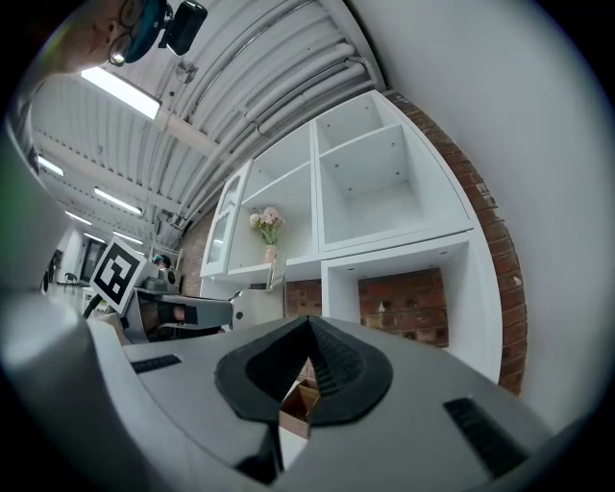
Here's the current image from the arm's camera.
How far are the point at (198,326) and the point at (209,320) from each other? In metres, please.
approximately 0.013 metres
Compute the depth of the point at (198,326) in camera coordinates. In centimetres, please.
approximately 12.0 centimetres
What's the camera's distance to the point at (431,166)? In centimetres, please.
approximately 22.3 centimetres
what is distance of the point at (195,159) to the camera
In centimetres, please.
approximately 169.1 centimetres
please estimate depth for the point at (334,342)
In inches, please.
approximately 2.8 inches
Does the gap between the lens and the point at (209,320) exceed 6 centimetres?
yes
